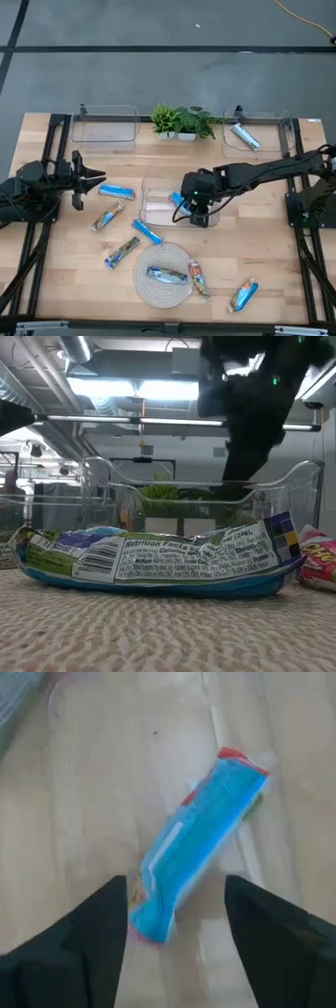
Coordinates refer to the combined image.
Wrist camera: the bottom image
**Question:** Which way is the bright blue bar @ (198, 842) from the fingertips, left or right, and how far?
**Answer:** right: 0.016 m

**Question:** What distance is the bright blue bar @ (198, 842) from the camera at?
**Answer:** 0.168 m

